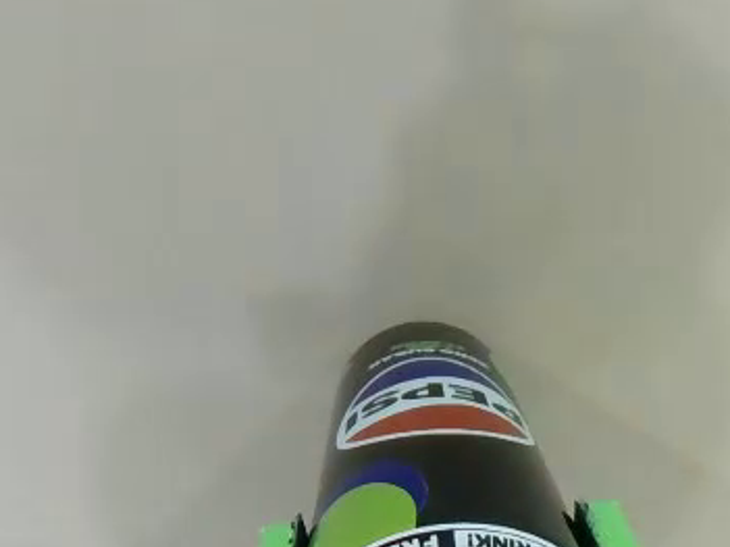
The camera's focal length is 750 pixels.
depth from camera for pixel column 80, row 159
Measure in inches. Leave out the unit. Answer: 9
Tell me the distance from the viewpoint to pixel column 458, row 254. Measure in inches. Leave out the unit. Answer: 9
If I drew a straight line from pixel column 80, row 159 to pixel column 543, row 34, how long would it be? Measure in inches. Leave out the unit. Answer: 6
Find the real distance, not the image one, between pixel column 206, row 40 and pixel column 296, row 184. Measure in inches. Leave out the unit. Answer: 2
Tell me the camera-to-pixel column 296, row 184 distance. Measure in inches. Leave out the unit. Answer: 9
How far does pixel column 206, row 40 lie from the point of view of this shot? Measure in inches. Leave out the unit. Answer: 9
